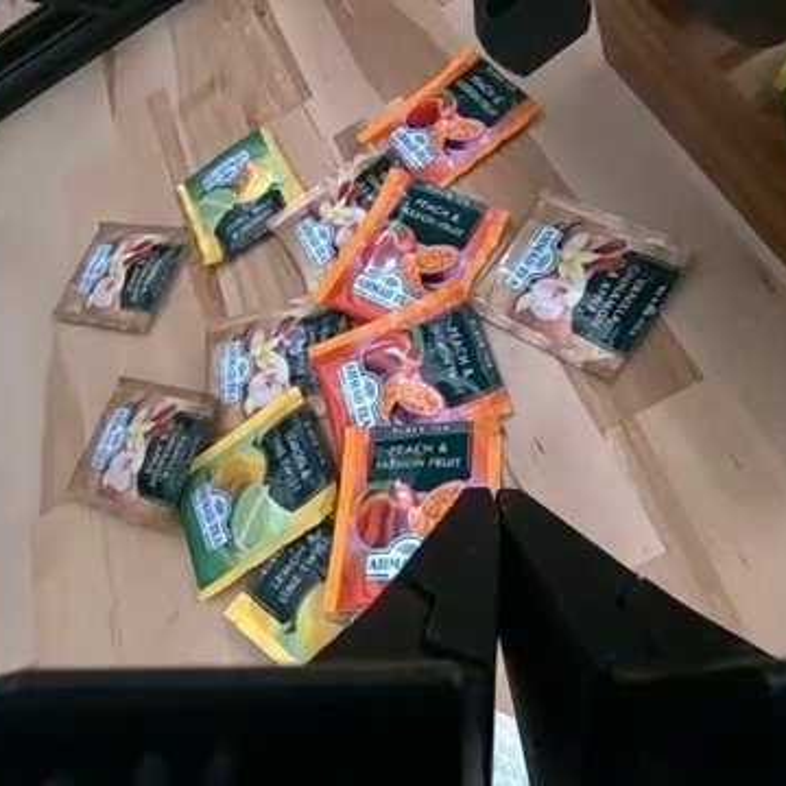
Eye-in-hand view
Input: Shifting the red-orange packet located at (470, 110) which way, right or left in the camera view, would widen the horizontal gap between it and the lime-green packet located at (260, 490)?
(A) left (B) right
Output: B
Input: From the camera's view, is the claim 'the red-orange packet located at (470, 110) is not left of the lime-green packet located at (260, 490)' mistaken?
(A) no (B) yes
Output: A
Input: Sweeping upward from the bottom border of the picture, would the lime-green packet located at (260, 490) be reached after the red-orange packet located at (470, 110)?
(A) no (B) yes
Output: A
